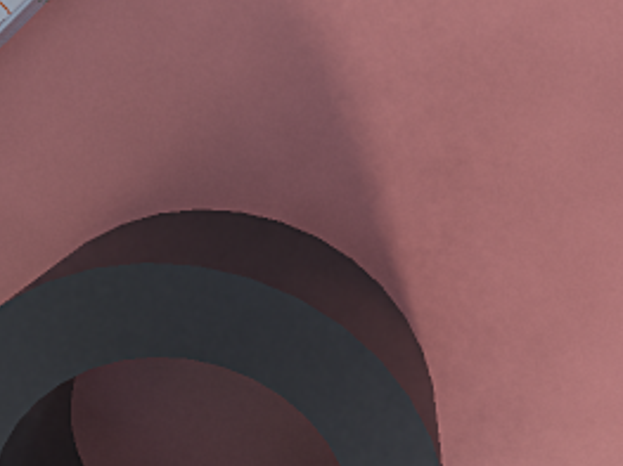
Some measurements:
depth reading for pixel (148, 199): 21.6 centimeters
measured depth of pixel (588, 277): 21.1 centimeters
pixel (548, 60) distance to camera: 19.9 centimeters
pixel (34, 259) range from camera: 22.2 centimeters
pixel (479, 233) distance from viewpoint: 21.0 centimeters
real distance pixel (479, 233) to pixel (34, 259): 11.0 centimeters
